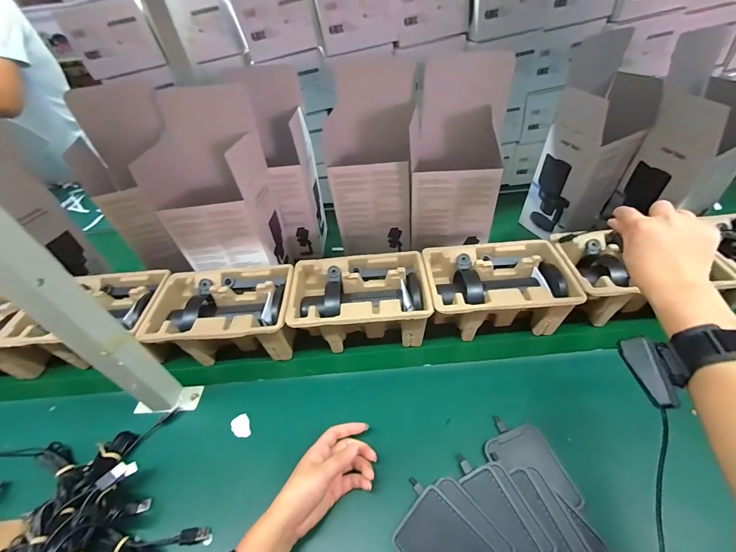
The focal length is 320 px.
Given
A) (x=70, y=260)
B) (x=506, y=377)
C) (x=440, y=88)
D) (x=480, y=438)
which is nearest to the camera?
(x=480, y=438)

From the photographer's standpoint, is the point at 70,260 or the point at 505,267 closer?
the point at 505,267

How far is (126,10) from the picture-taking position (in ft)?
2.011

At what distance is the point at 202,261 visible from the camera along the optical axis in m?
0.589

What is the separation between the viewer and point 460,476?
400mm

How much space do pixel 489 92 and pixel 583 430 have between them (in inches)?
21.10

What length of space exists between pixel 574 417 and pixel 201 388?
560mm

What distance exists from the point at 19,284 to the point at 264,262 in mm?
322

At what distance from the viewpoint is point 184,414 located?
0.494 metres

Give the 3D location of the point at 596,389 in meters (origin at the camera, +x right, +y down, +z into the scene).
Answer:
(0.304, 0.151, 0.422)

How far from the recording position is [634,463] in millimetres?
365

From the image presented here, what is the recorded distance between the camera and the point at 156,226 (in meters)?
0.636

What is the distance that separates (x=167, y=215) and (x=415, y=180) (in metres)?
0.411

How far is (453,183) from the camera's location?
55.3cm

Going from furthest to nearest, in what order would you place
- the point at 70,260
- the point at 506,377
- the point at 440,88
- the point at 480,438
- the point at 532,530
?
the point at 70,260 → the point at 440,88 → the point at 506,377 → the point at 480,438 → the point at 532,530

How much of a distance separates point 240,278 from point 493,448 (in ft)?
1.578

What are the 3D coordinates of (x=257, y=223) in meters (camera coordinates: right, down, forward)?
(-0.191, -0.092, 0.551)

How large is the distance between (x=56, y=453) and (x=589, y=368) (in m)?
0.761

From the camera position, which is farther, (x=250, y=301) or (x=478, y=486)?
(x=250, y=301)

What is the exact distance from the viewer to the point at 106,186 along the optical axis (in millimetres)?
664

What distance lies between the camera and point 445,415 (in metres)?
0.469

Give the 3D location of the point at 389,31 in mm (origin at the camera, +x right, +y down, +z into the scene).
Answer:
(43, -490, 637)

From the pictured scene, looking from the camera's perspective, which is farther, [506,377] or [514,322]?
[514,322]
